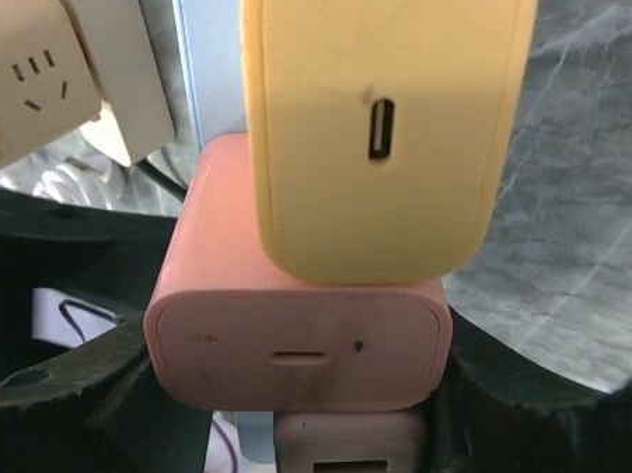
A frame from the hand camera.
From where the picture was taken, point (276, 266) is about 75 millimeters away.
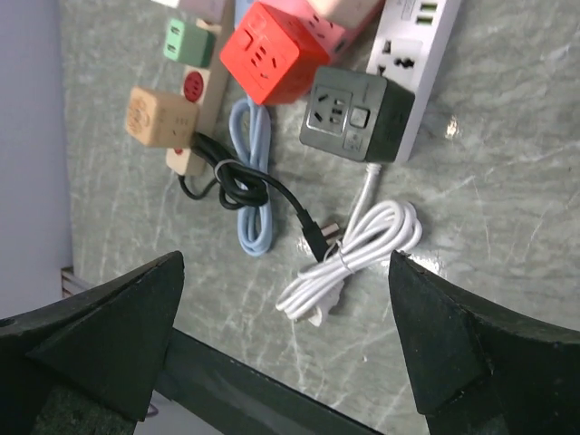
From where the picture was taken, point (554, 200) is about 257 millimeters away.
